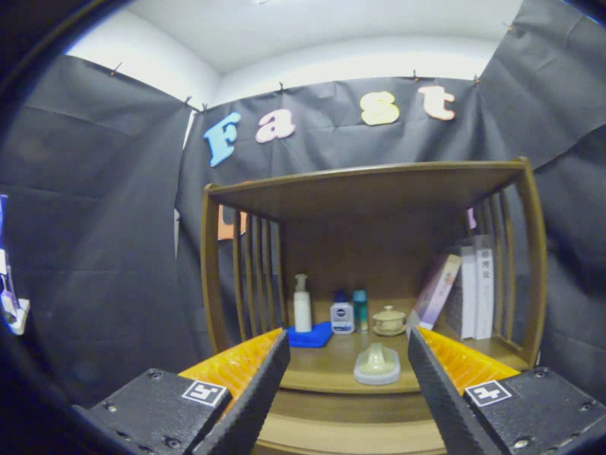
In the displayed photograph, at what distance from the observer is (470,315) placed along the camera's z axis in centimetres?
39.7

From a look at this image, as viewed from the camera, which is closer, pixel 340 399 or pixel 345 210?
pixel 340 399

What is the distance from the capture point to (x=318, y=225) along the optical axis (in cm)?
70.8

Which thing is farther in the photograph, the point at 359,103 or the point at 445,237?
the point at 359,103

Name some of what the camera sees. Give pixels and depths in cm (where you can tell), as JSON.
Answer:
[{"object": "drawer", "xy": [347, 452]}, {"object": "cabinet", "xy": [369, 277], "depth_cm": 64.1}]

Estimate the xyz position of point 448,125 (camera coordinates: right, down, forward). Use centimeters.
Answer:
(71.6, -62.0, 99.1)

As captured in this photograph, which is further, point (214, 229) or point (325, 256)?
point (325, 256)

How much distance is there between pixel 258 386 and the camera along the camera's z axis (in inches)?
3.27

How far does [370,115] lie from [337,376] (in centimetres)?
128.2

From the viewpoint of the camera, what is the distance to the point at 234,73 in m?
2.216

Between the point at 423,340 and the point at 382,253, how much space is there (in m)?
0.546

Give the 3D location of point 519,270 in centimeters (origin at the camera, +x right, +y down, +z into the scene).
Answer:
(86.6, 20.1, 68.8)

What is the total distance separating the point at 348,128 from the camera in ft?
3.757

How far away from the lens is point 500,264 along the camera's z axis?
36.3 centimetres

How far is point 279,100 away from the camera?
1.328 m

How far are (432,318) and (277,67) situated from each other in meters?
2.689

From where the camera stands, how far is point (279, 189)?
0.424m

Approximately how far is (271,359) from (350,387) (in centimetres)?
30.8
